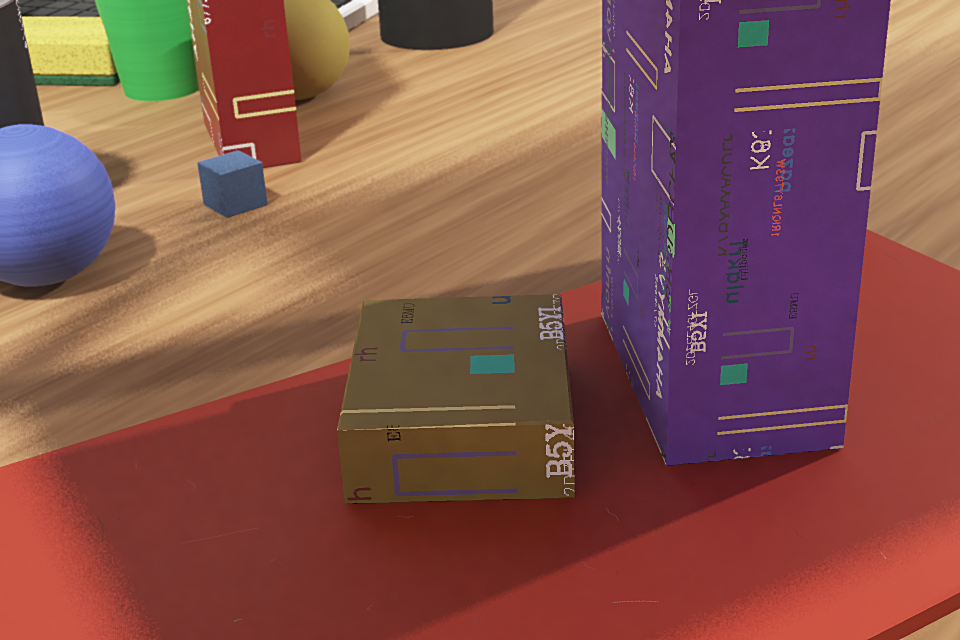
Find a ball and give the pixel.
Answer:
(50, 206)

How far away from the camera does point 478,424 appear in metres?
0.376

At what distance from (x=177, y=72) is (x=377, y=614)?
494mm

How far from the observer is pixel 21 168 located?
50.8cm

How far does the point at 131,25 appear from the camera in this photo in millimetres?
739

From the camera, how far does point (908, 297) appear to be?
493 millimetres

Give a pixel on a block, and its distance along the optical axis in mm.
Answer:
[232, 183], 600 mm

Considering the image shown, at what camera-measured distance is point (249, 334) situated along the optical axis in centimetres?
50.2

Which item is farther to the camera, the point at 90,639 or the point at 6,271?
the point at 6,271

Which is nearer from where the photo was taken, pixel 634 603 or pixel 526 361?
pixel 634 603

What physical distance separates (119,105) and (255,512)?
0.440 metres

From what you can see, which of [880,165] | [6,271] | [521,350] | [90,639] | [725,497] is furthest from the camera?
[880,165]

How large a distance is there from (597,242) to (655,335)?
170 mm

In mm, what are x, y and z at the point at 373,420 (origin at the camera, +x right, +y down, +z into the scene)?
(-31, 29, 380)

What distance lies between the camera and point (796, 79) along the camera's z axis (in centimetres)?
34.7

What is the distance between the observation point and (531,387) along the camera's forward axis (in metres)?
0.393

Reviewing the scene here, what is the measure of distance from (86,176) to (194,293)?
0.208 feet

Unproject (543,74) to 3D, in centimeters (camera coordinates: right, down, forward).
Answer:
(3.8, -14.7, 78.0)

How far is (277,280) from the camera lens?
0.543 metres
